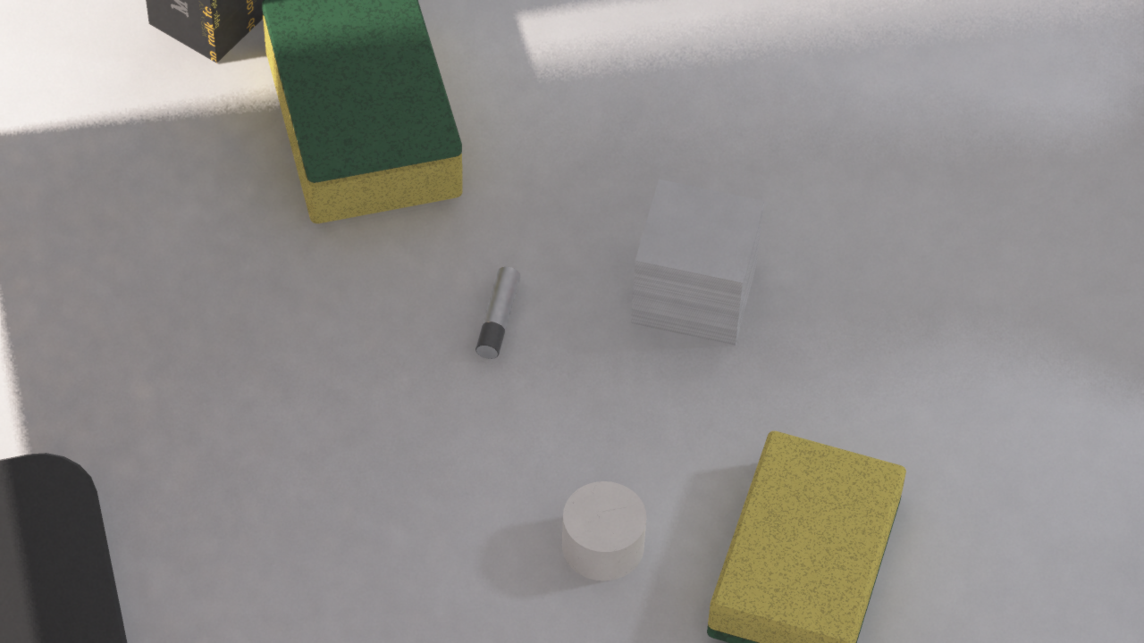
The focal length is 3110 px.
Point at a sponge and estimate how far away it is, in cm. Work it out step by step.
Position in the image: (362, 105)
Edge pixels: (283, 119), (440, 77)
Apparent size = sqrt((440 - 283)^2 + (119 - 77)^2) = 163 px
True size ≈ 7.3 cm
Depth = focal length * true size / apparent size = 3110 * 7.3 / 163 = 139.3 cm
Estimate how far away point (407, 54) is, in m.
1.41
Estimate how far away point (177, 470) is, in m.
1.32
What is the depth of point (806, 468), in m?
1.30
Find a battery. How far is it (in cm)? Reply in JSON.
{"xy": [498, 313], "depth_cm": 135.8}
